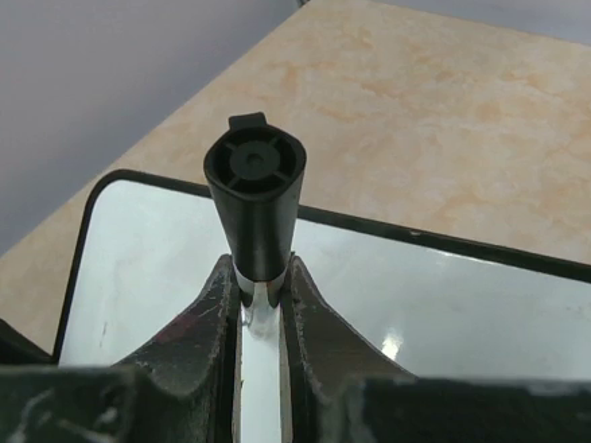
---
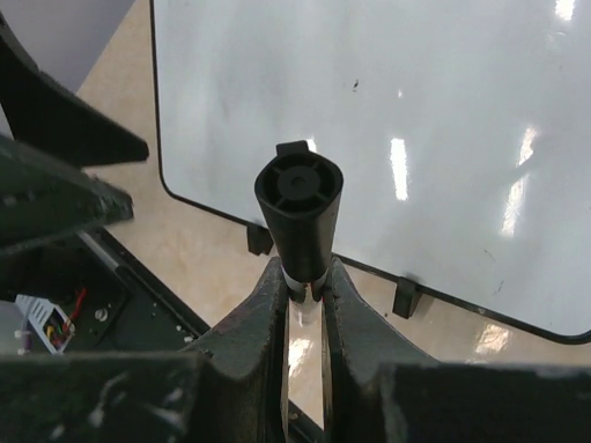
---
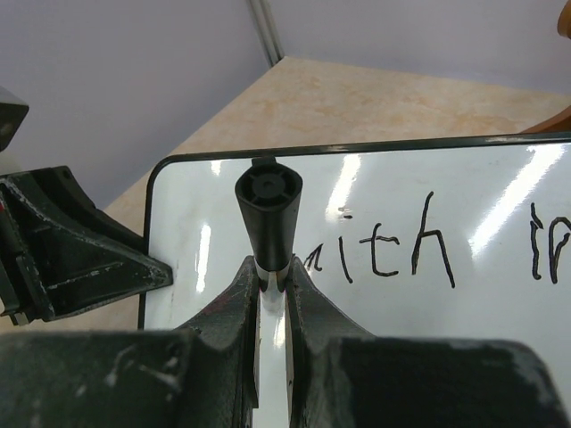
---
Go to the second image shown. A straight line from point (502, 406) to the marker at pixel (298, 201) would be 51 millimeters long.
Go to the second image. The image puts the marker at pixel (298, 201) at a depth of 78 millimeters.
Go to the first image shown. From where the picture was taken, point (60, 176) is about 630 millimeters away.
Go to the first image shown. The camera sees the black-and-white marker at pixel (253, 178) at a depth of 75 millimeters.
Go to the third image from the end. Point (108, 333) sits 266 millimeters from the camera.
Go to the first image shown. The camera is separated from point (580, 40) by 501 millimeters.
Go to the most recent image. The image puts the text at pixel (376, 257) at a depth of 200 millimeters.
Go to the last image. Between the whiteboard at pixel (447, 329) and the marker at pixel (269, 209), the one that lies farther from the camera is the whiteboard.
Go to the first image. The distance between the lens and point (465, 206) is 425 millimeters.
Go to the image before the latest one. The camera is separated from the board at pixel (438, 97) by 275 millimeters.
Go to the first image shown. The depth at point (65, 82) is 586 millimeters.
